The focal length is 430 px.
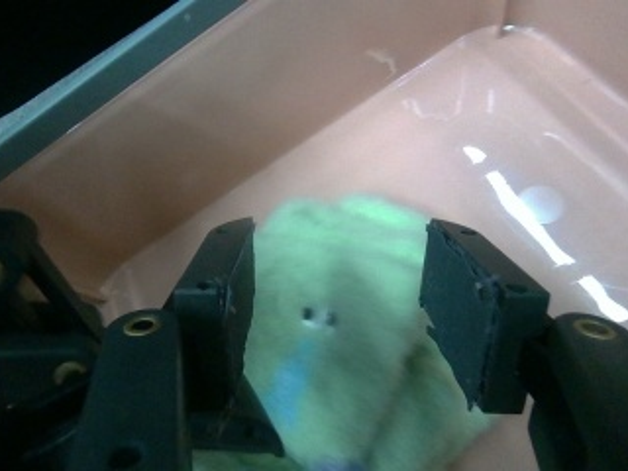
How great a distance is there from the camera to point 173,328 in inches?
2.56

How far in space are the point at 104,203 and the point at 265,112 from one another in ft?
0.25

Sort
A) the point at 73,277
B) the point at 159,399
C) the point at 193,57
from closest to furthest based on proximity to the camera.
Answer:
1. the point at 159,399
2. the point at 193,57
3. the point at 73,277

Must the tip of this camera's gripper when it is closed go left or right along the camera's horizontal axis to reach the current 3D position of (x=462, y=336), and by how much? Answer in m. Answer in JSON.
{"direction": "right", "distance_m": 0.023}

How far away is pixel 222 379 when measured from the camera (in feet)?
0.24

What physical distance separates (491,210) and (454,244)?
0.09m

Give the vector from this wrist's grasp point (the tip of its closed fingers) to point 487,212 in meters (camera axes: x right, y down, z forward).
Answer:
(0.063, -0.015, 0.056)

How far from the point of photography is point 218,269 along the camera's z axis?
75 millimetres

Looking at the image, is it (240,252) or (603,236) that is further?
(603,236)

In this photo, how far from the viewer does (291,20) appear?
0.499 feet

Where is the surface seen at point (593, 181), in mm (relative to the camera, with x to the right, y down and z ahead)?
(104, -20, 162)

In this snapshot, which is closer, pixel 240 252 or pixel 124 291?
pixel 240 252

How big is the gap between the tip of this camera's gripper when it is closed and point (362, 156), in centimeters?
9.2

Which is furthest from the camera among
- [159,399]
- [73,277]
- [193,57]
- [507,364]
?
[73,277]

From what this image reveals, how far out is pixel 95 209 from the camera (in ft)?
0.57

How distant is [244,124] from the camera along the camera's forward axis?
17.9 cm

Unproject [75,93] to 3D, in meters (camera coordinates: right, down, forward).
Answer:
(-0.079, -0.047, 0.137)

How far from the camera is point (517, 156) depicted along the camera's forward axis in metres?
0.17

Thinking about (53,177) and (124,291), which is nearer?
(53,177)

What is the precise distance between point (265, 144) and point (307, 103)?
0.085 ft

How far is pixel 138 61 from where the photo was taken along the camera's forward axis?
13.9cm

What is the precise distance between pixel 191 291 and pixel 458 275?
5.1 centimetres

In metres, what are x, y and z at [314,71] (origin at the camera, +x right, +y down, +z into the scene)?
(0.000, -0.067, 0.174)

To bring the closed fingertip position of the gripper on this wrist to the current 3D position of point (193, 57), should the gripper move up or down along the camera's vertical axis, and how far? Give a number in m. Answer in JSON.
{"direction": "up", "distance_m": 0.068}

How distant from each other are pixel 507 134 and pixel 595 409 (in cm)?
14.5

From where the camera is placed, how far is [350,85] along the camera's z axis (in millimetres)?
189

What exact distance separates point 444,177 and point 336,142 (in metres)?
0.05
